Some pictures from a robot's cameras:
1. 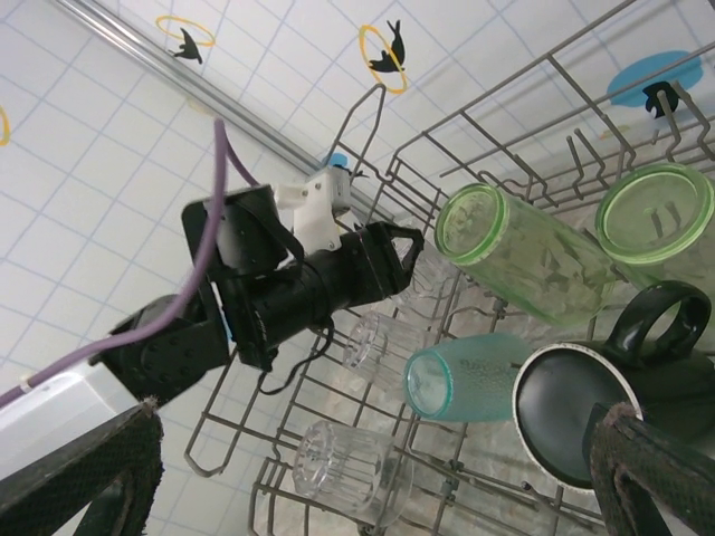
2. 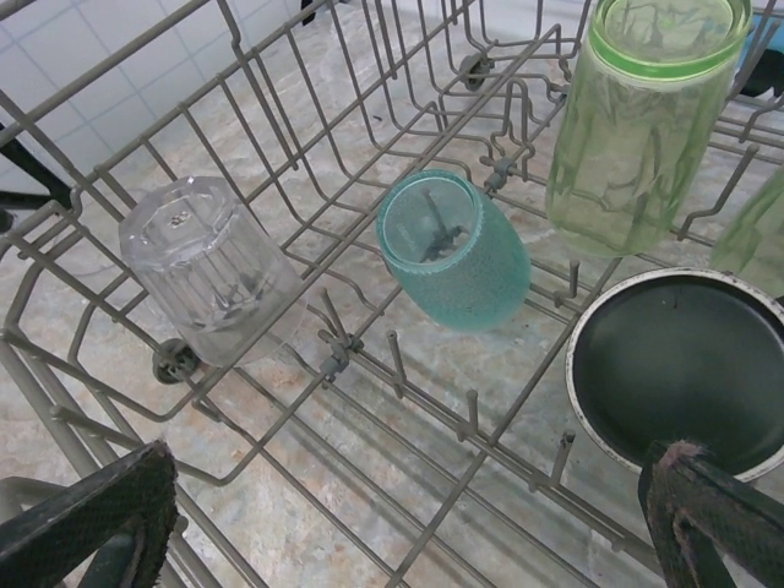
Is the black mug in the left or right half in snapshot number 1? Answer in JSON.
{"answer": "right"}
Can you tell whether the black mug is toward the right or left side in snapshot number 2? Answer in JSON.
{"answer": "right"}
